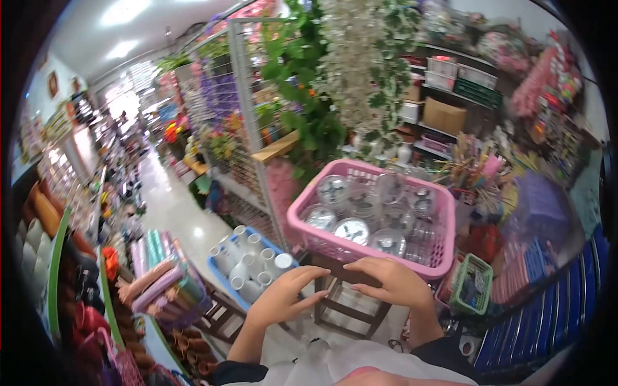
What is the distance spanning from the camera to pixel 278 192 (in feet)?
3.286

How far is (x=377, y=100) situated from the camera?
26.75 inches

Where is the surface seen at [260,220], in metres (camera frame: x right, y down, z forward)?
(-0.401, 0.226, 1.461)

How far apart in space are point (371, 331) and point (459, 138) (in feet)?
4.851

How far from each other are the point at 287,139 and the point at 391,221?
0.603 metres

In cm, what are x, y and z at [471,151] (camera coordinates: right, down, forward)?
(123.7, -31.3, 115.6)

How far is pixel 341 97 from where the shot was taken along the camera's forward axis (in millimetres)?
716

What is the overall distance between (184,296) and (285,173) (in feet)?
2.403

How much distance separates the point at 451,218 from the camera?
41.7 centimetres

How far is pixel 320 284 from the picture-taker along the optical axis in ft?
2.513

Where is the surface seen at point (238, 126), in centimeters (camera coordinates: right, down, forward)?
(-37.3, -32.4, 89.5)

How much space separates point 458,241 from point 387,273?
167.0 cm

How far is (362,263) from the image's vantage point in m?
0.310

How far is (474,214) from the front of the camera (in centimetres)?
140.5

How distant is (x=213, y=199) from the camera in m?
1.546

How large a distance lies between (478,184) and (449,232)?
0.973 metres

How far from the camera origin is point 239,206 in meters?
1.612
